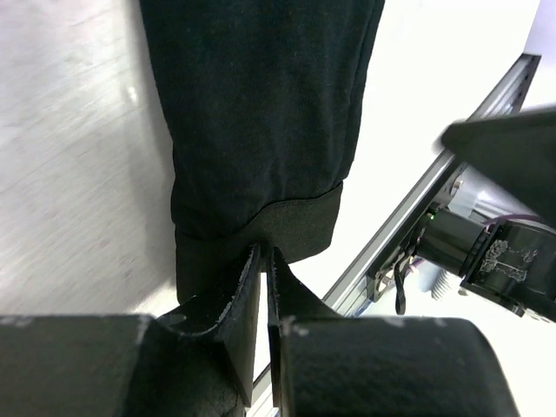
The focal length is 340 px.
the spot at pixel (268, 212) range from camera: 5.8 inches
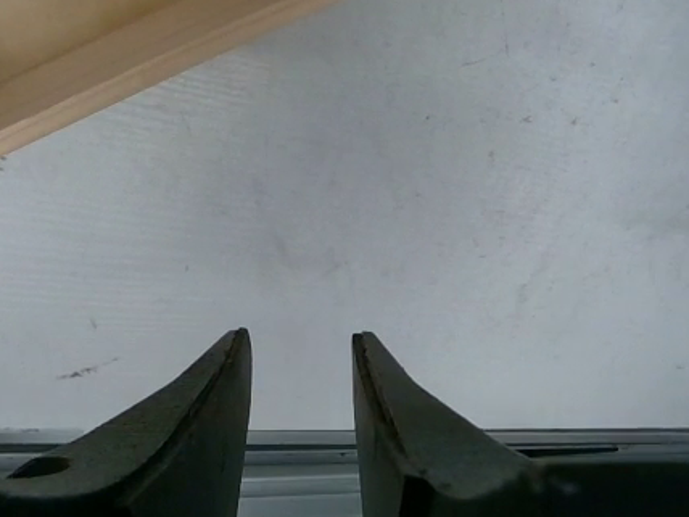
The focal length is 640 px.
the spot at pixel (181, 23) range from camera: 7.1 inches
